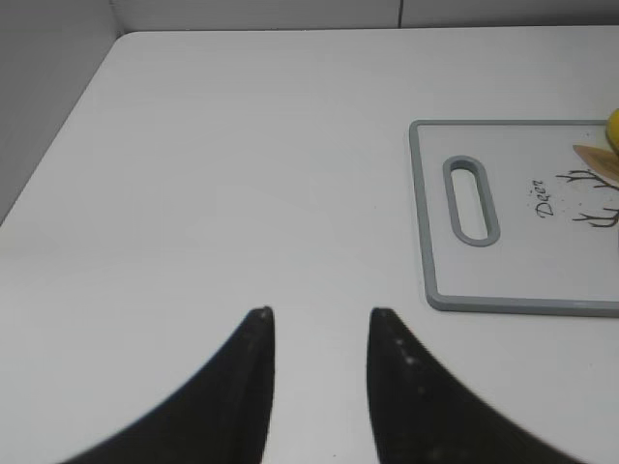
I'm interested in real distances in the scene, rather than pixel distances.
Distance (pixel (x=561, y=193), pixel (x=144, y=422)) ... 17.6 in.
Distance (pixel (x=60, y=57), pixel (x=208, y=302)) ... 14.0 in.
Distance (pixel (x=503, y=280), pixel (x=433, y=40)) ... 14.7 in.
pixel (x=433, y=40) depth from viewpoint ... 24.6 in.
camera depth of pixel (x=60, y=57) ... 21.3 in.
